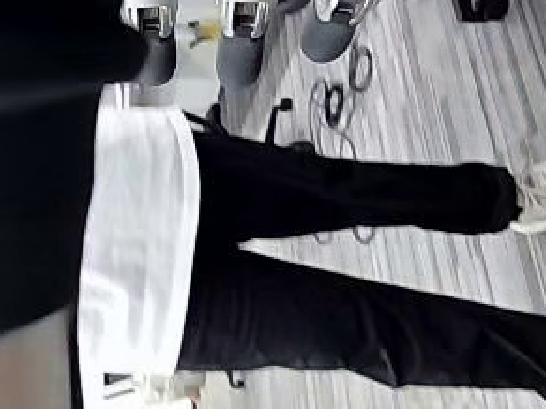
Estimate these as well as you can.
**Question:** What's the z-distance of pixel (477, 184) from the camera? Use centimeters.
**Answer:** 103.4 cm.

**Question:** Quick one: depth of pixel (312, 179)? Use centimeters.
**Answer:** 91.9 cm.

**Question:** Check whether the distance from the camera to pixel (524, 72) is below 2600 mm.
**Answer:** Yes.

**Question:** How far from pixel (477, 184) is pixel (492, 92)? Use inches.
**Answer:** 13.4 in.

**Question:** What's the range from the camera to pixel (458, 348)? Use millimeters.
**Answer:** 816 mm.

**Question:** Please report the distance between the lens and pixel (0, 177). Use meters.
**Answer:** 0.063 m.

